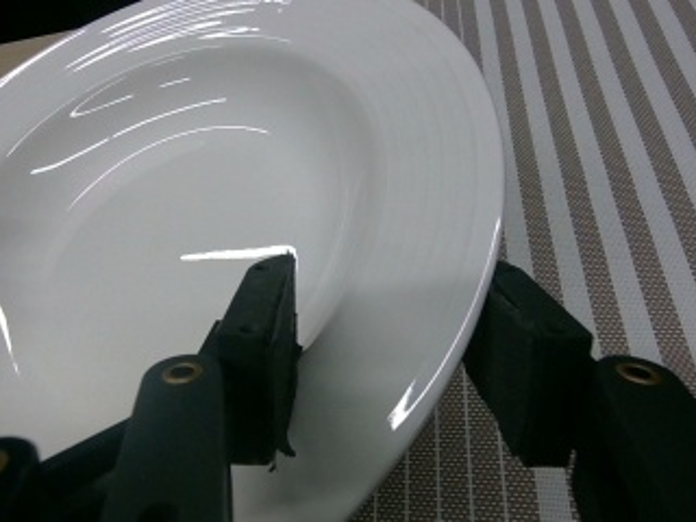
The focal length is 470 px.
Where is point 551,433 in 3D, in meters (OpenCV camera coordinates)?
(0.031, 0.027, 0.073)

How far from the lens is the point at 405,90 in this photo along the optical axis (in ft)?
0.372

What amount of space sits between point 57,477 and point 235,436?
2.4 cm

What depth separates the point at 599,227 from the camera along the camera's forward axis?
24.1 cm

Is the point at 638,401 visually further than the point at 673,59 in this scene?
No

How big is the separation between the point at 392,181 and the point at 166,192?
102 mm

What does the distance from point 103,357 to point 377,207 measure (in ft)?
0.316

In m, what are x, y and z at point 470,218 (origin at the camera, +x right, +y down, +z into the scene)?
(0.022, -0.008, 0.087)

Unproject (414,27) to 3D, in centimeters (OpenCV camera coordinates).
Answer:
(1.8, -6.2, 12.6)

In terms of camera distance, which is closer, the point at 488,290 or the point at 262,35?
the point at 488,290

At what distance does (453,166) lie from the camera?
94 millimetres

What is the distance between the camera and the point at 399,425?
0.242 feet

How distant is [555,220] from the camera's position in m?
0.248

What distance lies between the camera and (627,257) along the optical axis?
228 millimetres

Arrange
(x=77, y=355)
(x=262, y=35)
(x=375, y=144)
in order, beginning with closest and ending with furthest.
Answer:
1. (x=375, y=144)
2. (x=77, y=355)
3. (x=262, y=35)

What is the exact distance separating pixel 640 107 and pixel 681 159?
1.78 inches

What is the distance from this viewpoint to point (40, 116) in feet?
0.585

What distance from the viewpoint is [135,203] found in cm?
16.9

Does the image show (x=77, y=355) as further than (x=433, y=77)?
Yes

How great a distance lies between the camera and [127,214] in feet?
0.550

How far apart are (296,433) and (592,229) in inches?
8.40

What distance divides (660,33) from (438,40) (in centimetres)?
28.0

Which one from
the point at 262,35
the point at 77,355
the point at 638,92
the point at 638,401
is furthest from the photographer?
the point at 638,92
